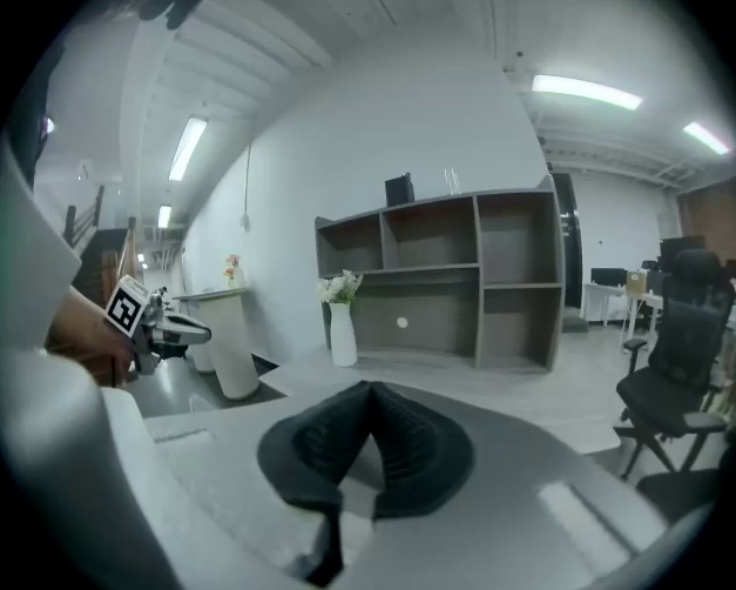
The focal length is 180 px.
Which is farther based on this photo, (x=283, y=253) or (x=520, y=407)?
(x=283, y=253)

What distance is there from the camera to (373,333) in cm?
84.5

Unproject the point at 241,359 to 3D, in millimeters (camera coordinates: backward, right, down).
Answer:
(-1030, -871, 439)

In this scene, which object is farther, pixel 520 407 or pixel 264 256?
pixel 264 256

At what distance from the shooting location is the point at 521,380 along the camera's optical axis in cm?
39.4

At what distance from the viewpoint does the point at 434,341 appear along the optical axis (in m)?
0.71

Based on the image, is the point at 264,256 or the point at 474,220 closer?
the point at 474,220

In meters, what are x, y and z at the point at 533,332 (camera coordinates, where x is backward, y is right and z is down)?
(-0.503, 0.614, 0.138)

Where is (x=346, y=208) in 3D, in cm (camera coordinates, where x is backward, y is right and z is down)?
(-82.8, -10.7, -43.1)

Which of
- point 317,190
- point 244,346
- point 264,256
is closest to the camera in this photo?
point 317,190

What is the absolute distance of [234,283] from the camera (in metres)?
1.36

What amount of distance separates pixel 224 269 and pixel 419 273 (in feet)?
6.74

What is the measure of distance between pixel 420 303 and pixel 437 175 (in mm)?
535

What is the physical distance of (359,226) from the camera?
2.450ft

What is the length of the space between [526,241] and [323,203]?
95.7 cm

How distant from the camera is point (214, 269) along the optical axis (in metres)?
1.83

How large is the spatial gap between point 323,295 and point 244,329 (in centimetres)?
90.7

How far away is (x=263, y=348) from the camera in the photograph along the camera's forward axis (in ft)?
4.68

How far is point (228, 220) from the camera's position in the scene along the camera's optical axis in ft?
5.01

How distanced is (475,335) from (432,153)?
770 millimetres

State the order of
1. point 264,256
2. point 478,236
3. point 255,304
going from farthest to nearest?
point 255,304 > point 264,256 > point 478,236

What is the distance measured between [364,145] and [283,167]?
672 millimetres

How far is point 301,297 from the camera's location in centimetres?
107.9
